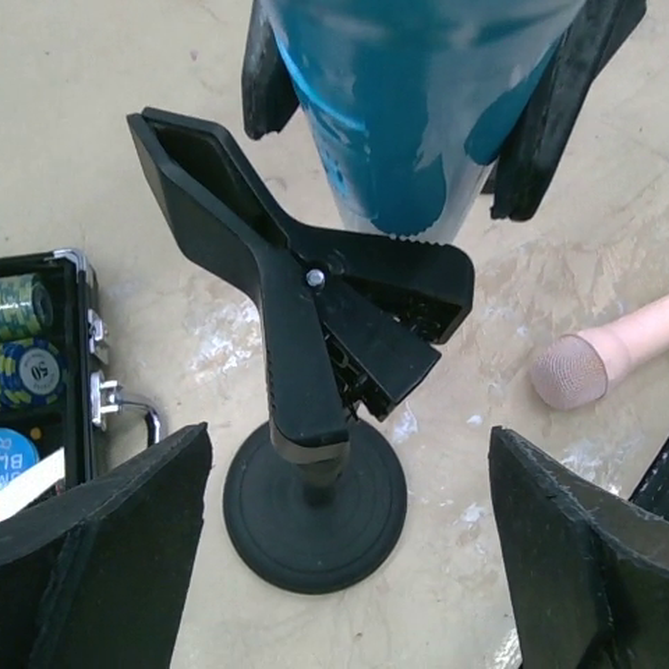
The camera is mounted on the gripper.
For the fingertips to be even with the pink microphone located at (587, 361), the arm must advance 6.2 inches.
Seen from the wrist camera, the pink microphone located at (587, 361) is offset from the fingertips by 5.4 inches right.
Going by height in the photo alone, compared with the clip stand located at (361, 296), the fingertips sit lower.
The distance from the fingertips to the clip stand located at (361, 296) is 1.9 inches.
